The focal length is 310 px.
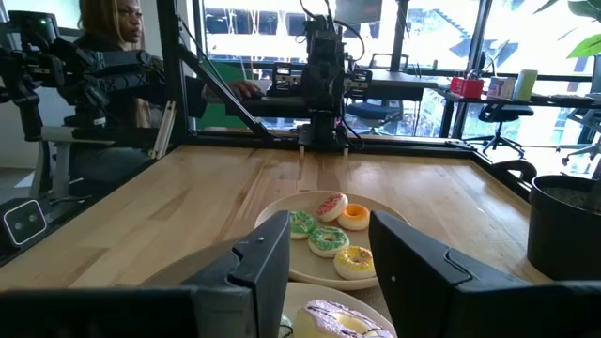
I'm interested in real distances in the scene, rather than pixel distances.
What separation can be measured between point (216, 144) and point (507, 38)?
3666 millimetres

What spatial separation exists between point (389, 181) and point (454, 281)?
1.838 ft

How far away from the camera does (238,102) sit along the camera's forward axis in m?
0.758

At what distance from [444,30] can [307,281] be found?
379.0 centimetres

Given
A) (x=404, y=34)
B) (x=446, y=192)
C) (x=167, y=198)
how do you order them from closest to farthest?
(x=167, y=198)
(x=446, y=192)
(x=404, y=34)

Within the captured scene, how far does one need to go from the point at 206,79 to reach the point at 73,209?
0.416 meters

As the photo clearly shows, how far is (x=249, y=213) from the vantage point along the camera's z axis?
0.466 m

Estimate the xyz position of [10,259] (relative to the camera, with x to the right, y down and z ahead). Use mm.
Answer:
(-336, 102, 348)

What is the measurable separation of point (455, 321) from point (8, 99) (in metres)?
0.871

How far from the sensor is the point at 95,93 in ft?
2.617

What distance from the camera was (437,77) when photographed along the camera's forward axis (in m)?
3.482

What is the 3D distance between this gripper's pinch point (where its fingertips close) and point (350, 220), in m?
0.311

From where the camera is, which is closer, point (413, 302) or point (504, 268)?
point (413, 302)

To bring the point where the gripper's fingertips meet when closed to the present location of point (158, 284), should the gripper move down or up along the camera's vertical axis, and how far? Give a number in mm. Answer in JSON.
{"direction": "down", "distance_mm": 102}

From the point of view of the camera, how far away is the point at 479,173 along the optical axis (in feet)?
2.182

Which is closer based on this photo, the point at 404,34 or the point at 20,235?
the point at 20,235

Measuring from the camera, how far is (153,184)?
1.823ft

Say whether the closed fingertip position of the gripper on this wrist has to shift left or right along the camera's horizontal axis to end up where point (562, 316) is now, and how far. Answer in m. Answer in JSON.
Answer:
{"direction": "right", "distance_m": 0.021}

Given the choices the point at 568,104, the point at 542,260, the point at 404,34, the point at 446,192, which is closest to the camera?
the point at 542,260

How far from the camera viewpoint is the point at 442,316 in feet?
0.201

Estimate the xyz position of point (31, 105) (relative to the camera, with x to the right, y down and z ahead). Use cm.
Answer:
(-58.2, -14.0, 64.9)

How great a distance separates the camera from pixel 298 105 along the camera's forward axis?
40.02 inches

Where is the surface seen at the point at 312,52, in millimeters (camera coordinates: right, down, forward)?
(18, -216, 556)

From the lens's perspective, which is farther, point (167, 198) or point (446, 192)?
point (446, 192)

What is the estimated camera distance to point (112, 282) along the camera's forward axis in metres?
0.323

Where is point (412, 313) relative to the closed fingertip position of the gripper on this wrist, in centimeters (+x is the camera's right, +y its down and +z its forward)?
(1.6, 1.6, -3.5)

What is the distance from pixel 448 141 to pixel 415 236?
847 millimetres
